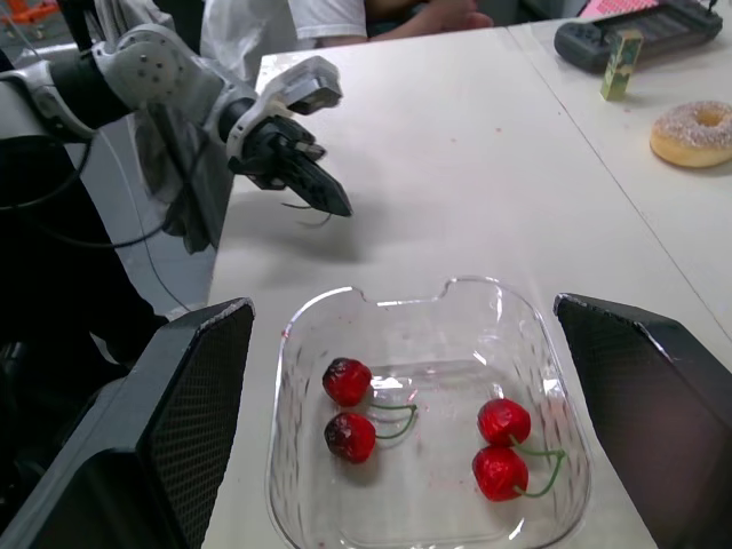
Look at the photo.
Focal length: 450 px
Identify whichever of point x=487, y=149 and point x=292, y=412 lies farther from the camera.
point x=487, y=149
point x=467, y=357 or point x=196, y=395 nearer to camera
point x=196, y=395
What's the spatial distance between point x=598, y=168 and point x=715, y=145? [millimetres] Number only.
99
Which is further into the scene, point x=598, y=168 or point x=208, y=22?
point x=208, y=22
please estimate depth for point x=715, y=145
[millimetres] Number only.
411
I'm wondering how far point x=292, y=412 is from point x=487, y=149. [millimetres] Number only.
359
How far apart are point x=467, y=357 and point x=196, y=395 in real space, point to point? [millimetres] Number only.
267
